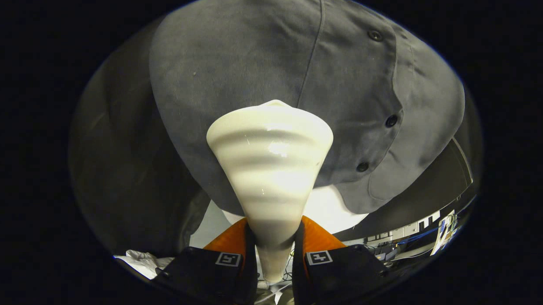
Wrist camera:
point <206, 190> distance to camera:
15.7 cm.
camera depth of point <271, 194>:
10.3 cm.
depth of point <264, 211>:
10.2 cm.
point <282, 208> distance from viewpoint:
10.3 cm.
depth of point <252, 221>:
10.6 cm.
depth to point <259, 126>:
9.7 cm.
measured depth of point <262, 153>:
10.2 cm.
